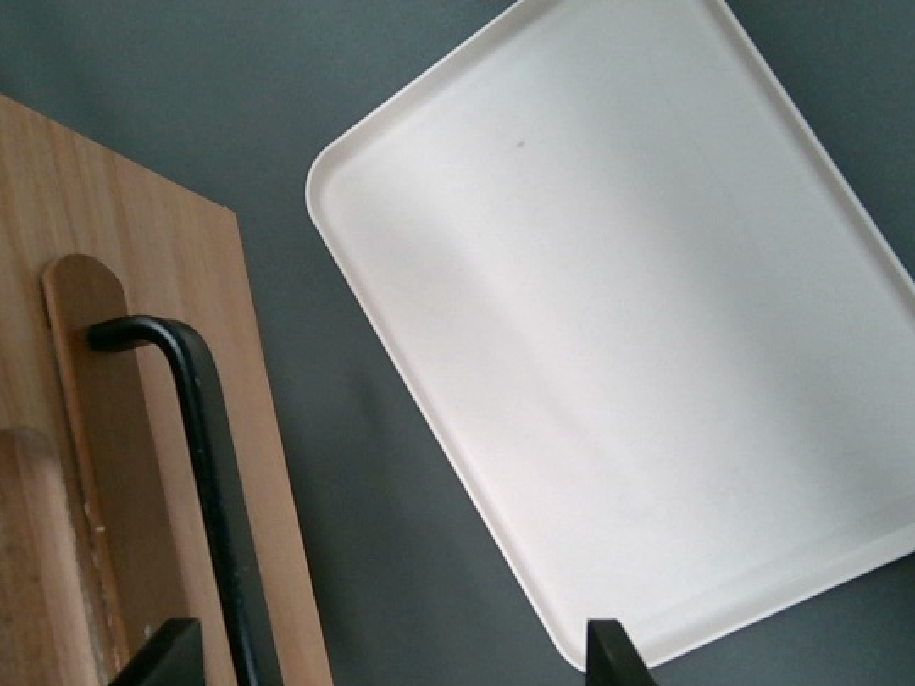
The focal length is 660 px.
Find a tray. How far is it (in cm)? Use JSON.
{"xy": [670, 356], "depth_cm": 39.1}
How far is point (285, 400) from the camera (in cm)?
45.6
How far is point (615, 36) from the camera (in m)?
0.389
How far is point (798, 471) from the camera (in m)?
0.377
